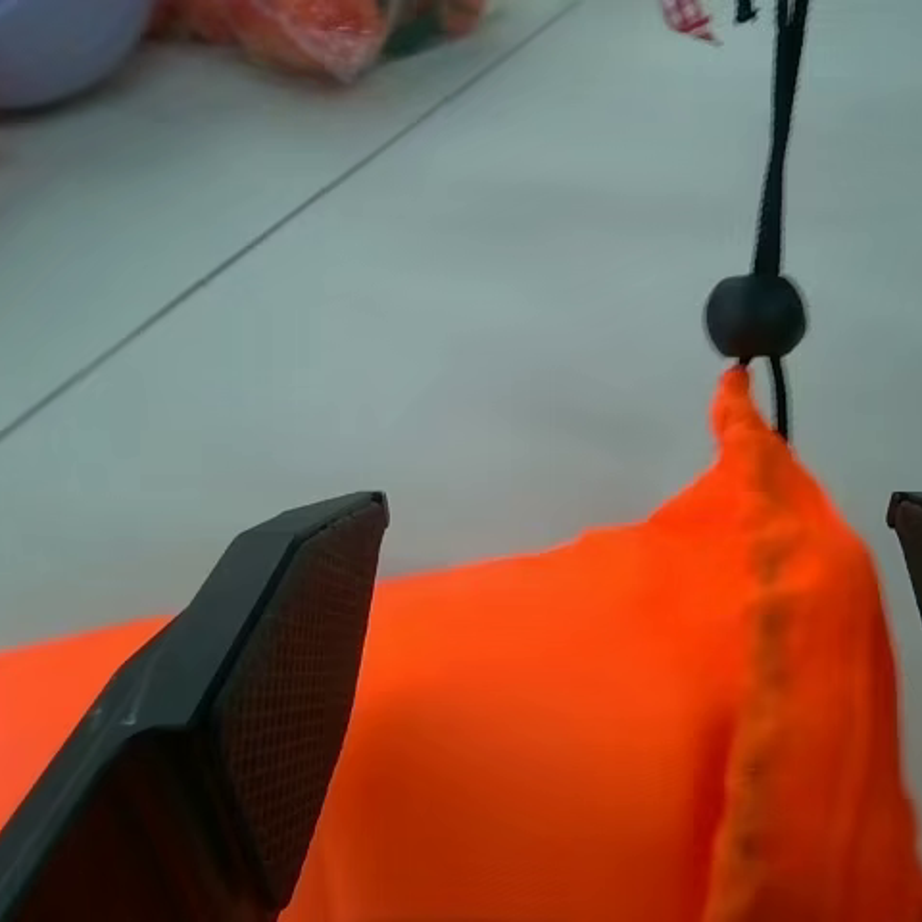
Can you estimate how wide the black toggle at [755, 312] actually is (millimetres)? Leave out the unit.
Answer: 16
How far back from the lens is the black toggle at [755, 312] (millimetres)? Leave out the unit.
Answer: 122
